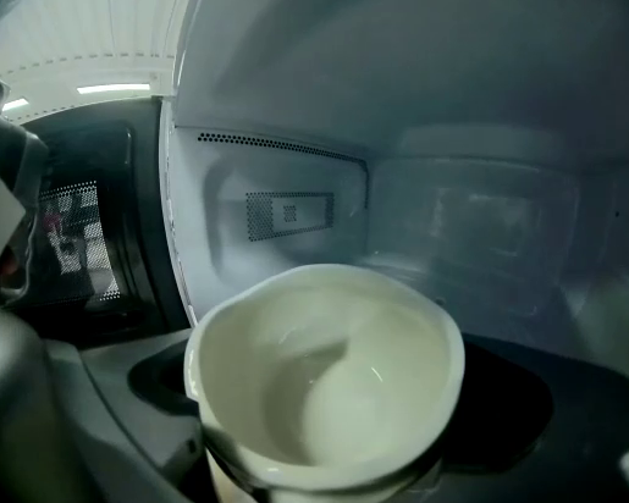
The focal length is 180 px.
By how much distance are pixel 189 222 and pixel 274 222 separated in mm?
98

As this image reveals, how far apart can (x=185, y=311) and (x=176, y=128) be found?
0.157 m

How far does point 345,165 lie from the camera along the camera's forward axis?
9.77 inches

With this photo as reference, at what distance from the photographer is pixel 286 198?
217 mm

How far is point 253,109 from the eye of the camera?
0.113m

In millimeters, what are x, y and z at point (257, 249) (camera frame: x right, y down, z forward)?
(-65, -2, 205)

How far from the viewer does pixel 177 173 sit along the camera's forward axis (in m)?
0.117

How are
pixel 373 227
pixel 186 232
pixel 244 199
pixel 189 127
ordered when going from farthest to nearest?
pixel 373 227 → pixel 244 199 → pixel 186 232 → pixel 189 127

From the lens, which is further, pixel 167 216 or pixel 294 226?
pixel 294 226

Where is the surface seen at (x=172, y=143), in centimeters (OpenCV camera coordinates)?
(-10.7, -7.8, 10.7)

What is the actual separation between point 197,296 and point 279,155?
0.526ft

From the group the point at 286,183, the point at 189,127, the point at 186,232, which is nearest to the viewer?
the point at 189,127

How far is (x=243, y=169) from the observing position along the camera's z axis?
6.36 inches

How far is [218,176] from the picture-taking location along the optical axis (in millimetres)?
143

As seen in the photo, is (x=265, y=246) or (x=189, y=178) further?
(x=265, y=246)

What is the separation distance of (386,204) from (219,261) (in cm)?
23.9

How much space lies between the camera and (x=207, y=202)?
141 millimetres

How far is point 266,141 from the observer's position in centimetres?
16.2

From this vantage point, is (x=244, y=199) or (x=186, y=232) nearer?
(x=186, y=232)

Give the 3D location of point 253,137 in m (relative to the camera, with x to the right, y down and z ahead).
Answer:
(-0.057, -0.104, 0.149)

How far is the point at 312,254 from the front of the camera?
259 mm

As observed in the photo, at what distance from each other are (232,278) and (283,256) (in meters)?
0.070

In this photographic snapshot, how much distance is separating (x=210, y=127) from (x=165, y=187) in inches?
2.30
